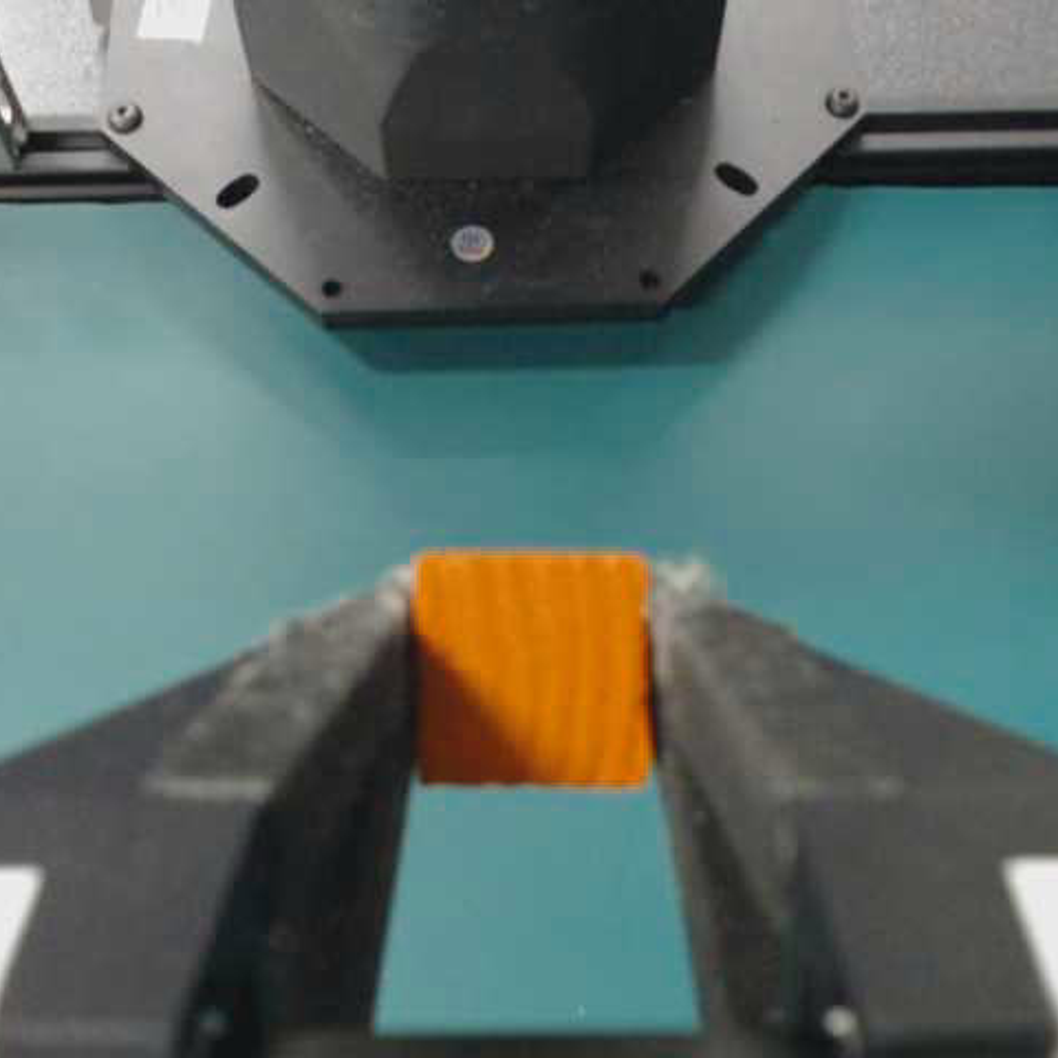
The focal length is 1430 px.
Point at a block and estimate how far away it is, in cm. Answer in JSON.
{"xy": [532, 668], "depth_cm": 14.2}
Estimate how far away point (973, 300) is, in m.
0.353
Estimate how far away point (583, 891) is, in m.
0.281
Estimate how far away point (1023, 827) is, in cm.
8.1
